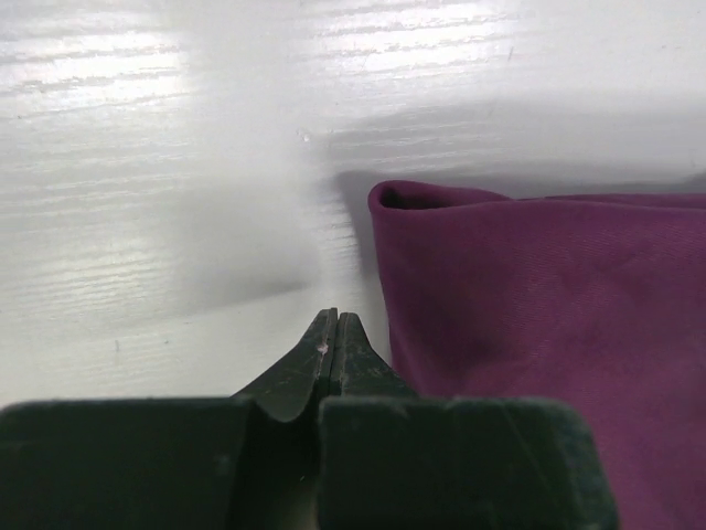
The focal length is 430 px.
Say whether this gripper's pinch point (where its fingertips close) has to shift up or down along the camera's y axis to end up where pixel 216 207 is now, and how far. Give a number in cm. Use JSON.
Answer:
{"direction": "up", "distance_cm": 3.8}

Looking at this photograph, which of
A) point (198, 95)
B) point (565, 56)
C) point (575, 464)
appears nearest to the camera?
point (575, 464)

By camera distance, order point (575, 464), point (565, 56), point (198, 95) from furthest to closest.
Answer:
1. point (565, 56)
2. point (198, 95)
3. point (575, 464)

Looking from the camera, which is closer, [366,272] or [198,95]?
[198,95]

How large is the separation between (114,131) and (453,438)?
0.135 m

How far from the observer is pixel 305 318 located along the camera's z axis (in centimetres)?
17.2

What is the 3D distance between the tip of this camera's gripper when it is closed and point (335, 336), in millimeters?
33

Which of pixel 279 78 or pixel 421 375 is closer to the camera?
pixel 279 78

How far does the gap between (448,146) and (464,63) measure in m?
0.028

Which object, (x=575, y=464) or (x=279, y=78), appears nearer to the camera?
(x=575, y=464)

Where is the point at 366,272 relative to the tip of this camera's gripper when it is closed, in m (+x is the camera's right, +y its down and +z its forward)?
(0.010, -0.016, 0.021)

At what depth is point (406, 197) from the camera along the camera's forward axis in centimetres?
14.9

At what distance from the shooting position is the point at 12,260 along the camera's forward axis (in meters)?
0.135

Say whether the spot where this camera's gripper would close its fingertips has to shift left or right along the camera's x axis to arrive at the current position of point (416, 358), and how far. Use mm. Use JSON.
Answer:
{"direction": "right", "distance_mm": 28}

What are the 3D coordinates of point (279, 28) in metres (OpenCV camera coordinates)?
(-0.023, -0.072, 0.126)

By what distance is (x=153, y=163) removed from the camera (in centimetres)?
13.4

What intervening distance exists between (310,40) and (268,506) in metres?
0.126

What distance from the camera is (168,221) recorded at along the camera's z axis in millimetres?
143

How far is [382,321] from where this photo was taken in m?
0.183

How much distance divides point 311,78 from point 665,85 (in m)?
0.140

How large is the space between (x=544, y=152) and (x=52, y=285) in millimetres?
183

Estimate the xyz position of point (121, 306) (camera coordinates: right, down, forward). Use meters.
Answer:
(-0.083, 0.012, 0.151)

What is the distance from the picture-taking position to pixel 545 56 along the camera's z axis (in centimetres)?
15.0

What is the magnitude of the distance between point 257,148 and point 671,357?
0.184m

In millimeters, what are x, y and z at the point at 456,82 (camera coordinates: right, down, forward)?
(34, -65, 147)

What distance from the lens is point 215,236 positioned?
149mm

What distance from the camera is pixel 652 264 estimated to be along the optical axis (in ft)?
0.495
